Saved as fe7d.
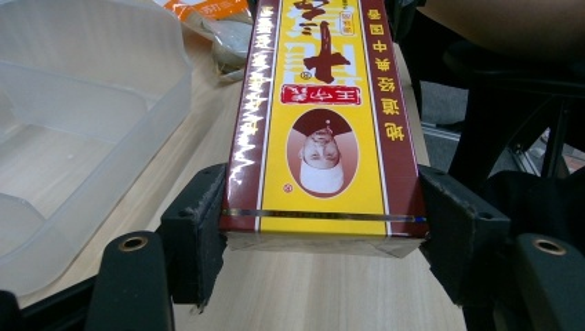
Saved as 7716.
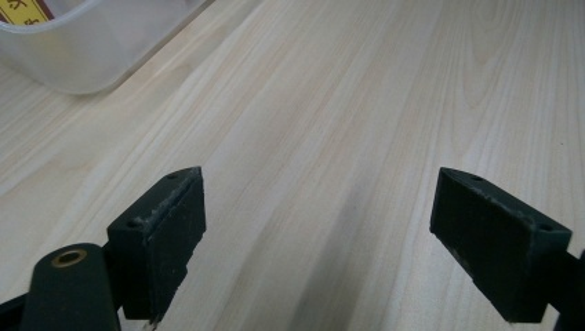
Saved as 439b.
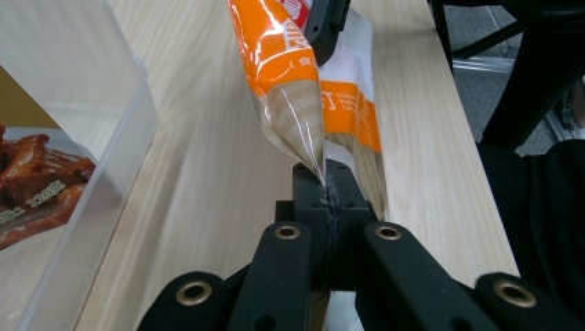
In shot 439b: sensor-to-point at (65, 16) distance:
18.7 cm
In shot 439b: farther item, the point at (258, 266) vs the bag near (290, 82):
the bag near (290, 82)
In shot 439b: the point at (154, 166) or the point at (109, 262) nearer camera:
the point at (109, 262)
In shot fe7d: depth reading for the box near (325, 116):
9.8 cm
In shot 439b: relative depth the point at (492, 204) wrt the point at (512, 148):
-17.6 cm
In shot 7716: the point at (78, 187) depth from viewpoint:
14.3 cm
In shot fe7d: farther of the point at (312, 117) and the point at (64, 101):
the point at (64, 101)
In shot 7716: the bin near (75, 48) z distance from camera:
13.6 cm
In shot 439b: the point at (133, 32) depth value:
30.5 cm
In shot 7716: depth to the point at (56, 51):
13.2 cm
